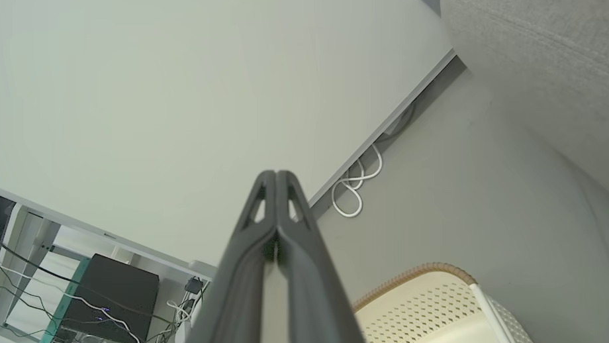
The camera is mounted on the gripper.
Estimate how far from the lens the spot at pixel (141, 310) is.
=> roughly 190.4 cm
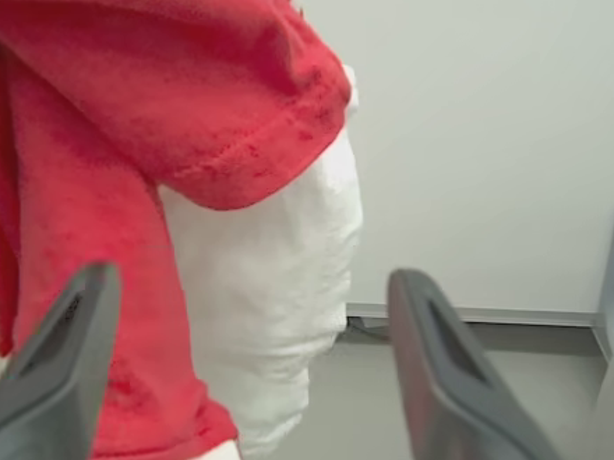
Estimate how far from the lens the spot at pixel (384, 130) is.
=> roughly 74.5 cm
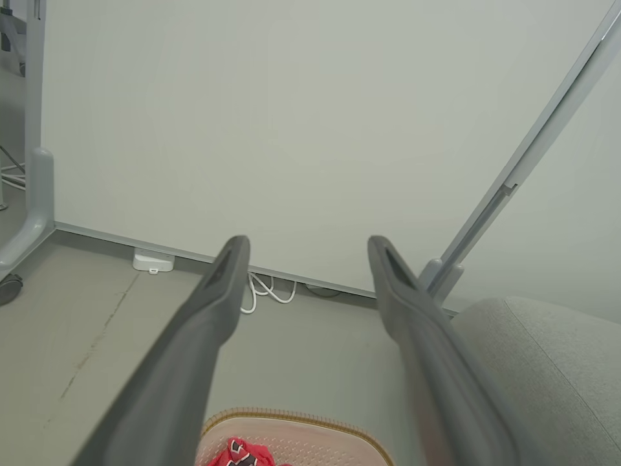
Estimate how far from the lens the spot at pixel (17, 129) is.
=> roughly 107.6 cm
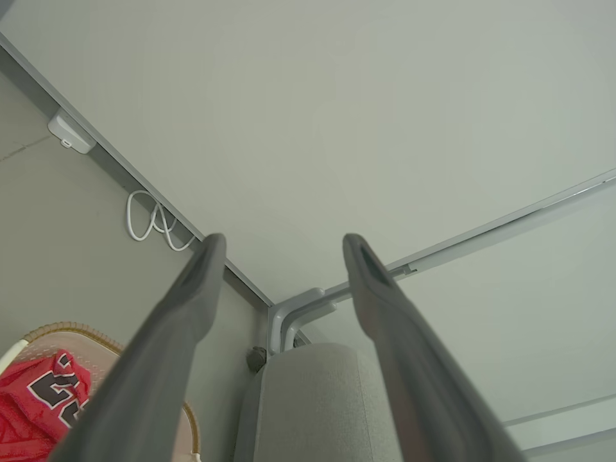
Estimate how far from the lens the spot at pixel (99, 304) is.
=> roughly 57.2 cm
